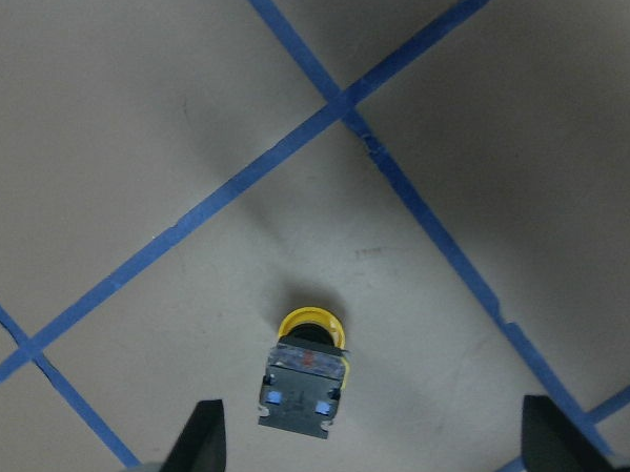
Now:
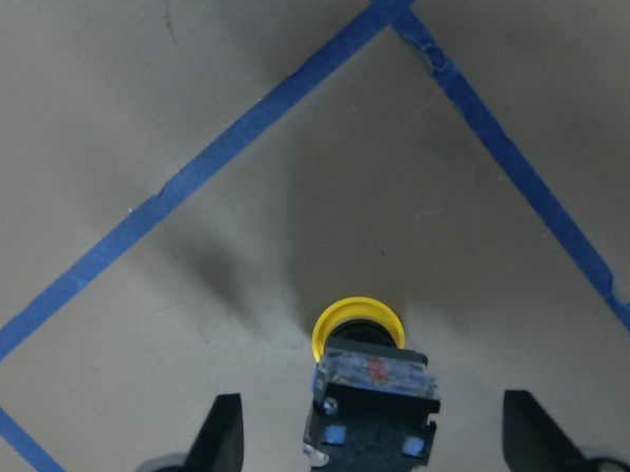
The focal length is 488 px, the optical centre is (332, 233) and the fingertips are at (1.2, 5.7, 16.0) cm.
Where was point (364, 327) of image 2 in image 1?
[312, 329]
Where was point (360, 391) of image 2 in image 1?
[291, 371]
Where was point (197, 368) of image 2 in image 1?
[196, 350]
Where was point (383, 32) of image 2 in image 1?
[335, 123]
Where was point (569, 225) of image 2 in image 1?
[467, 264]
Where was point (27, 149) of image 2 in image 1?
[85, 191]
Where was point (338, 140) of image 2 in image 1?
[300, 196]
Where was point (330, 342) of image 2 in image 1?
[282, 339]
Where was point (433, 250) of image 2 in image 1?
[367, 277]
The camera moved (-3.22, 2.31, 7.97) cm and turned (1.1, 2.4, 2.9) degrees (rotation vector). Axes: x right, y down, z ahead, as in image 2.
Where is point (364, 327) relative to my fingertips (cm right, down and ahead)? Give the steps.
Match in image 1: (312, 329)
Lens distortion: small
Corrected for the turn = (312, 329) rotated by (-1.1, -2.4, -2.9) degrees = (297, 340)
Parallax in x = 297 - 364 = -67 px
Pixels from centre = 297 - 332 = -35 px
Depth = (focal length · move right - pixels from centre · move ahead) / parallax = (488 · (-3.22) - (-35) · 7.97) / (-67) = (-1571.36 - (-278.95)) / (-67) = -1292.41 / (-67) = 19.3 cm
Right of the camera = (x - centre x) · depth / focal length = (364 - 332) · 19.3 / 488 = 1.3 cm
Down from the camera = (y - centre y) · depth / focal length = (327 - 233) · 19.3 / 488 = 3.7 cm
From the fingertips = (right, down, depth) - fingertips = (1.3, 3.7, 19.3) - (1.2, 5.7, 16.0) = (0.1, -2.0, 3.3) cm
Between the fingers? no
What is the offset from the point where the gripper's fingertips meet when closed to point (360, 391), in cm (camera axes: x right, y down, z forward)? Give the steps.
Match in image 1: (291, 371)
Lens distortion: small
Corrected for the turn = (291, 371) rotated by (-1.1, -2.4, -2.9) degrees = (277, 384)
Parallax in x = 277 - 360 = -83 px
Pixels from centre = 277 - 332 = -55 px
Depth = (focal length · move right - pixels from centre · move ahead) / parallax = (488 · (-3.22) - (-55) · 7.97) / (-83) = (-1571.36 - (-438.35)) / (-83) = -1133.01 / (-83) = 13.7 cm
Right of the camera = (x - centre x) · depth / focal length = (360 - 332) · 13.7 / 488 = 0.8 cm
Down from the camera = (y - centre y) · depth / focal length = (391 - 233) · 13.7 / 488 = 4.4 cm
From the fingertips = (right, down, depth) - fingertips = (0.8, 4.4, 13.7) - (1.2, 5.7, 16.0) = (-0.4, -1.3, -2.3) cm
Between the fingers? maybe
